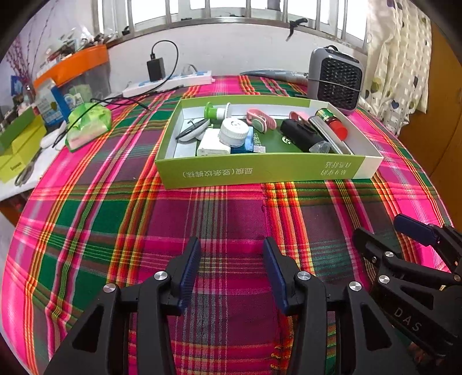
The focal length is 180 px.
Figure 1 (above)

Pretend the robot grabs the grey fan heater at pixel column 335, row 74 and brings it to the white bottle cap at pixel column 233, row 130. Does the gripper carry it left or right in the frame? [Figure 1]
left
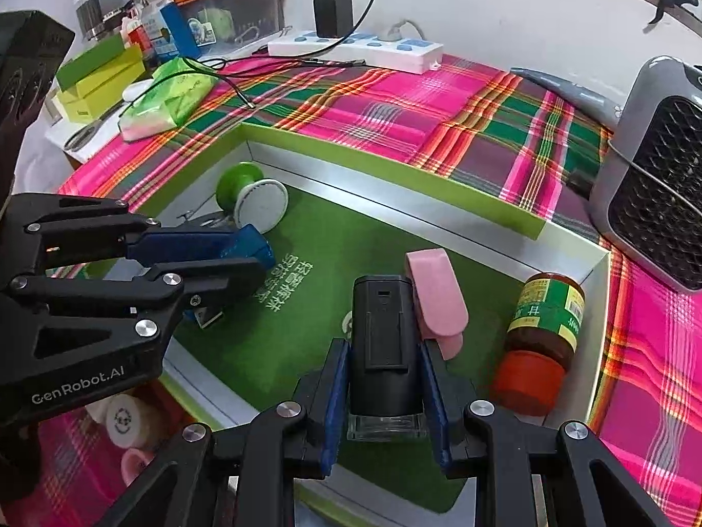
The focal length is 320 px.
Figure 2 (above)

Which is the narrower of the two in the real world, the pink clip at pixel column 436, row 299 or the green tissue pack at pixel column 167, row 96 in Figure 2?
pink clip
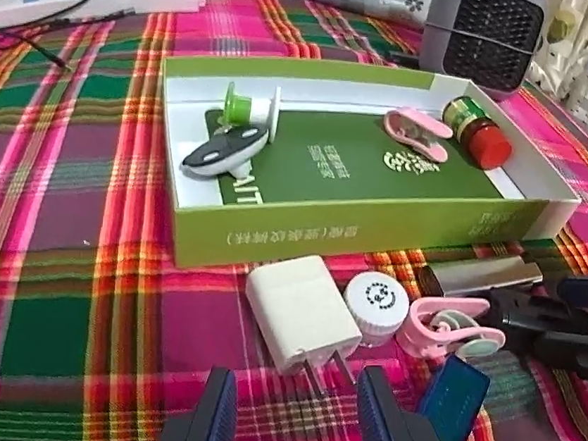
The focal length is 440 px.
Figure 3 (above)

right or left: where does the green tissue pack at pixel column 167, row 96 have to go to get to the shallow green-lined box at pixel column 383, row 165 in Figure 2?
right
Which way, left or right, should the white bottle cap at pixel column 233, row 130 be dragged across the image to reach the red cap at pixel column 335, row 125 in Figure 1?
right
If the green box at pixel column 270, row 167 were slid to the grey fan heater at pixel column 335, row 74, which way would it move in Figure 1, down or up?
up
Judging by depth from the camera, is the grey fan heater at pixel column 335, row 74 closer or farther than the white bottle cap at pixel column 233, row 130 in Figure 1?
farther
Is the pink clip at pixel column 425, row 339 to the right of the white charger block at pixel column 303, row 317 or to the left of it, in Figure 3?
right
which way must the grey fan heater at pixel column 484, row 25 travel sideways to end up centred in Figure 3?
left
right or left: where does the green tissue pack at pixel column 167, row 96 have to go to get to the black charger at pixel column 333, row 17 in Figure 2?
right
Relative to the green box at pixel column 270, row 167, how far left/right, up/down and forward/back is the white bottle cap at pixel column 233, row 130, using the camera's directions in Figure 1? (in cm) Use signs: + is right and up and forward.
-3.1, 3.5, 0.6
